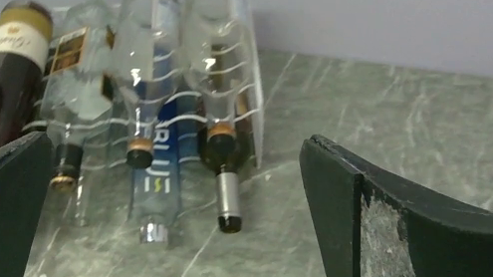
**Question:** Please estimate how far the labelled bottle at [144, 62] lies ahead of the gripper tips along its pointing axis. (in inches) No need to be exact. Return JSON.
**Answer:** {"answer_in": 11}

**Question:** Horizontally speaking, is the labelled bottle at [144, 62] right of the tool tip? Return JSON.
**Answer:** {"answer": false}

